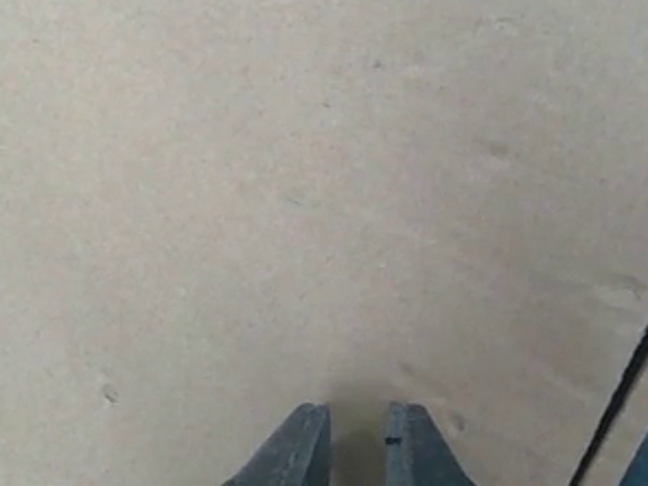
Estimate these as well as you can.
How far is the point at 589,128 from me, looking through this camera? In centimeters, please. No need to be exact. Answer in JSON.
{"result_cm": 14}

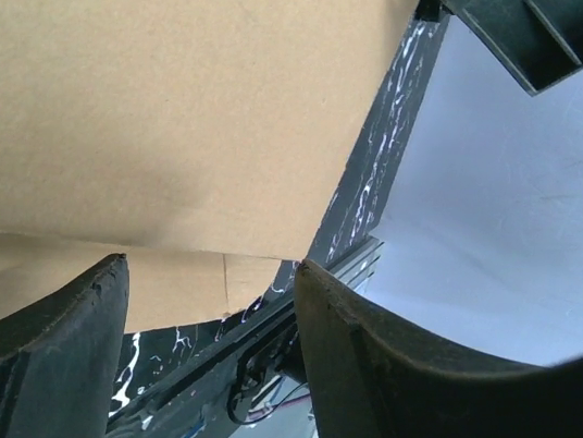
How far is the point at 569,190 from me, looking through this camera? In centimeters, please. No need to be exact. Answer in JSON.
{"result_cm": 63}

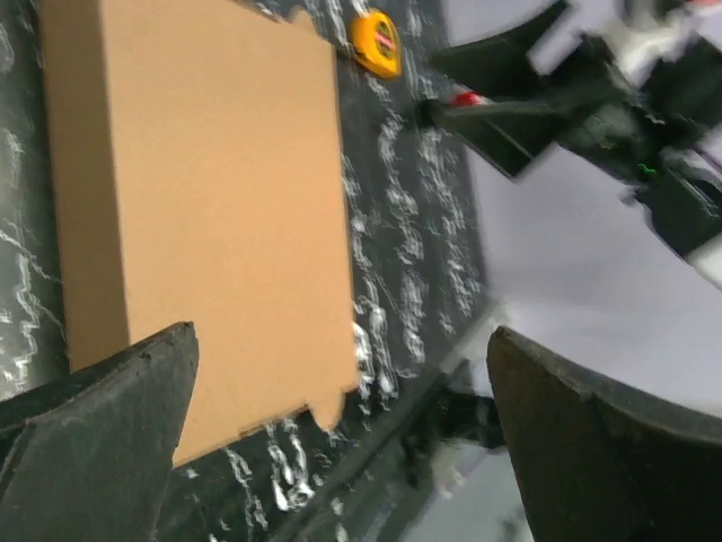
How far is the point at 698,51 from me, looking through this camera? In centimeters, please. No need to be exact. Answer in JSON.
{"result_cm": 38}

